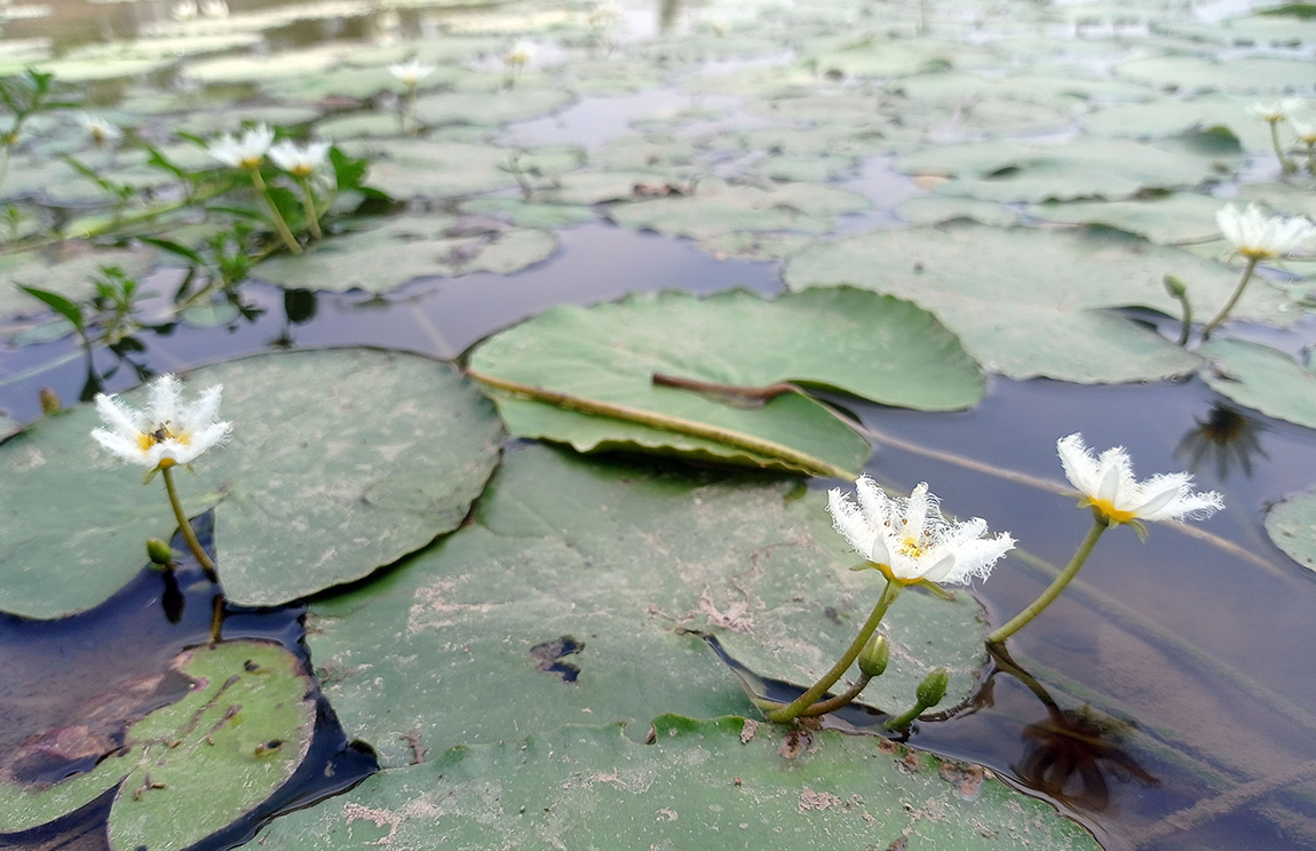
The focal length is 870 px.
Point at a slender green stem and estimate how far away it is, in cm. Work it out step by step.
Pixel: (666, 423)
Opposite edges: (466, 374), (853, 474)
Size in the image = sqrt((853 - 466)^2 + (474 - 374)^2) = 400 px
Actual size ≈ 8.9 cm
Distance = focal length * actual size / size in the image = 870 * 8.9 / 400 = 19.4 cm
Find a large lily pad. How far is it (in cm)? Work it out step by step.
Pixel: (613, 611)
Opposite edges: (308, 637), (972, 599)
Size in the image = sqrt((972 - 308)^2 + (637 - 599)^2) = 665 px
Actual size ≈ 12.2 cm
Distance = focal length * actual size / size in the image = 870 * 12.2 / 665 = 16.0 cm
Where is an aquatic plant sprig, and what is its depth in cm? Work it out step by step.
Pixel: (900, 561)
Opposite edges: (773, 718), (938, 508)
Size in the image = sqrt((938 - 773)^2 + (718 - 508)^2) = 267 px
Actual size ≈ 3.8 cm
Distance = focal length * actual size / size in the image = 870 * 3.8 / 267 = 12.4 cm
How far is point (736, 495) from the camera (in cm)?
18.6
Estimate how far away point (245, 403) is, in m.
0.209
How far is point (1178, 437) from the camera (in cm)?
20.5
